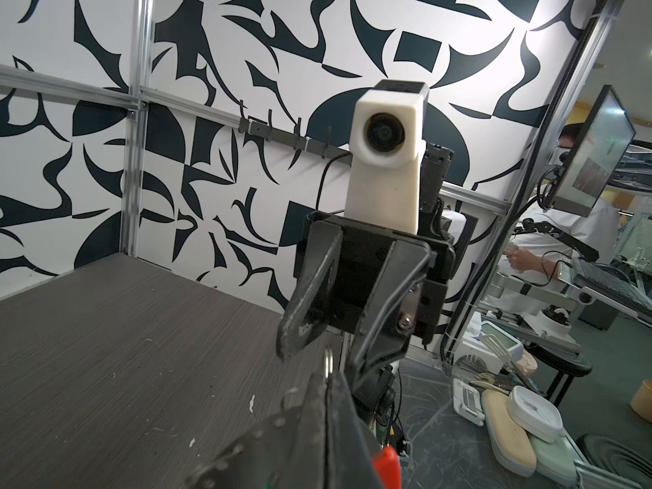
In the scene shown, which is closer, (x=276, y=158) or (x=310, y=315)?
(x=310, y=315)

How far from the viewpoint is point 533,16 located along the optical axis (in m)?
0.58

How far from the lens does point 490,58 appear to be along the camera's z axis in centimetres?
60.8

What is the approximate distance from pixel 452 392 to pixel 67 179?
1061mm

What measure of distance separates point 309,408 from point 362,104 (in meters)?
0.12

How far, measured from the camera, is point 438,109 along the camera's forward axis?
0.65 meters

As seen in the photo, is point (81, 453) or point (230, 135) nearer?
point (81, 453)

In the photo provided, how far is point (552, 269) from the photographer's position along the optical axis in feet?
2.34

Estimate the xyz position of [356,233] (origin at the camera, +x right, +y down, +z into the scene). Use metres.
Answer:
(0.019, -0.007, 0.170)

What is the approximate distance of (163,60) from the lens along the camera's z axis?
0.72m

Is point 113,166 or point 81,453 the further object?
point 113,166

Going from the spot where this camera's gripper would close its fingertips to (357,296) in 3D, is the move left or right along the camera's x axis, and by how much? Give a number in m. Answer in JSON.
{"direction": "right", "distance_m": 0.022}

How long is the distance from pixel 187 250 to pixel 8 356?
0.44 metres

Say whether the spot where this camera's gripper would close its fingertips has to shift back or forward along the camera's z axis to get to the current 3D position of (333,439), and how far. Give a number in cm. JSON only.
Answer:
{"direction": "back", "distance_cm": 2.9}

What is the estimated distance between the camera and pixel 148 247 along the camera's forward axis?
880mm

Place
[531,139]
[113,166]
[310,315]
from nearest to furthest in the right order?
[310,315] → [531,139] → [113,166]

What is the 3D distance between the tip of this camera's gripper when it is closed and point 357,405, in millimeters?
443

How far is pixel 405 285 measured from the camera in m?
0.13

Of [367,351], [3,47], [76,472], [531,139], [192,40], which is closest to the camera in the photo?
[367,351]

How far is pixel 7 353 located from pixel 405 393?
76.7 cm

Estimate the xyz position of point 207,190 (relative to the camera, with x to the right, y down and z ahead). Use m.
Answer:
(-0.350, -0.150, 0.800)

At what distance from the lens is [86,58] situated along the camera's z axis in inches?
23.67

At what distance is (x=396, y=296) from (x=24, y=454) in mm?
543

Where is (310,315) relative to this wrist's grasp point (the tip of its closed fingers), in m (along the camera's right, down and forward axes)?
(-0.007, -0.012, 0.053)

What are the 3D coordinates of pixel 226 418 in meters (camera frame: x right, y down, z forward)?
(-0.173, 0.282, 0.487)

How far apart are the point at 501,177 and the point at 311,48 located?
0.55 meters

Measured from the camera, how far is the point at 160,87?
0.74 m
